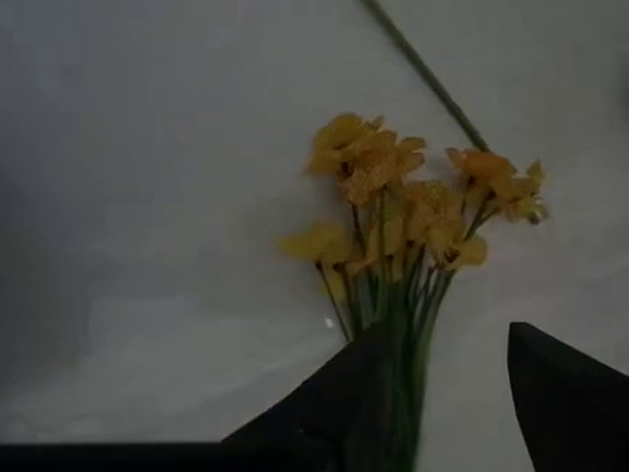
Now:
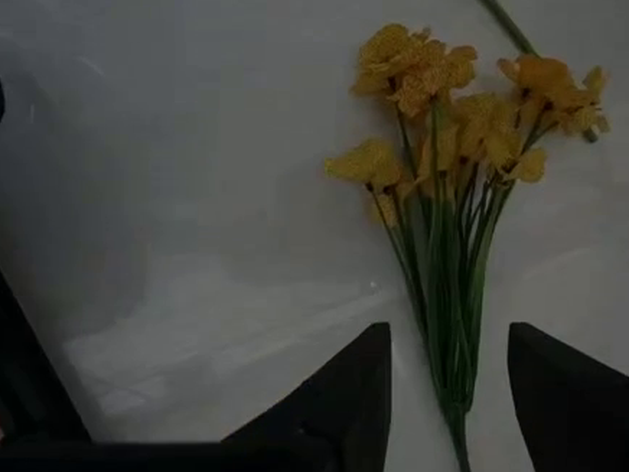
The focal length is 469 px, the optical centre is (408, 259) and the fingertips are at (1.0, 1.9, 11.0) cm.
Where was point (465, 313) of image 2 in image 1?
[408, 388]
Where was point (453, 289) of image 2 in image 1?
[397, 363]
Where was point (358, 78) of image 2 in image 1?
[311, 162]
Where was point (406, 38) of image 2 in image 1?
[359, 127]
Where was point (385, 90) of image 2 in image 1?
[338, 173]
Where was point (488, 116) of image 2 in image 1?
[435, 203]
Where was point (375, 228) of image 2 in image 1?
[323, 300]
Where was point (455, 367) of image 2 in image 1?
[398, 444]
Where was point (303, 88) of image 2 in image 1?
[258, 166]
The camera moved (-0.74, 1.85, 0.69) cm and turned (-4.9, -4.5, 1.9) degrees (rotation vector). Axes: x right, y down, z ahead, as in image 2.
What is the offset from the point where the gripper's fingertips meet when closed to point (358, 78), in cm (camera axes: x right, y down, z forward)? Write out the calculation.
Same point in image 1: (311, 162)
Lens distortion: small
With the camera's turn undone = (311, 162) rotated by (4.9, 4.5, -1.9) degrees = (343, 124)
Disparity in y = 124 - 78 = 46 px
Pixels from centre = 124 - 259 = -135 px
Depth = (focal length * move down - pixels from centre * move ahead) / disparity = (469 * 1.85 - (-135) * 0.69) / 46 = (867.65 - (-93.15)) / 46 = 960.8 / 46 = 20.9 cm
Right of the camera = (x - centre x) * depth / focal length = (358 - 408) * 20.9 / 469 = -2.2 cm
Down from the camera = (y - centre y) * depth / focal length = (78 - 259) * 20.9 / 469 = -8.1 cm
From the fingertips = (right, down, depth) - fingertips = (-2.2, -8.1, 20.9) - (1.0, 1.9, 11.0) = (-3.2, -10.0, 9.9) cm
Between the fingers? no
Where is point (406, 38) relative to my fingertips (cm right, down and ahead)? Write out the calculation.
Same point in image 1: (359, 127)
Lens distortion: small
With the camera's turn undone = (359, 127) rotated by (4.9, 4.5, -1.9) degrees = (390, 85)
Disparity in y = 85 - 38 = 47 px
Pixels from centre = 85 - 259 = -174 px
Depth = (focal length * move down - pixels from centre * move ahead) / disparity = (469 * 1.85 - (-174) * 0.69) / 47 = (867.65 - (-120.06)) / 47 = 987.71 / 47 = 21.0 cm
Right of the camera = (x - centre x) * depth / focal length = (406 - 408) * 21.0 / 469 = -0.1 cm
Down from the camera = (y - centre y) * depth / focal length = (38 - 259) * 21.0 / 469 = -9.9 cm
From the fingertips = (right, down, depth) - fingertips = (-0.1, -9.9, 21.0) - (1.0, 1.9, 11.0) = (-1.1, -11.8, 10.0) cm
Between the fingers? no
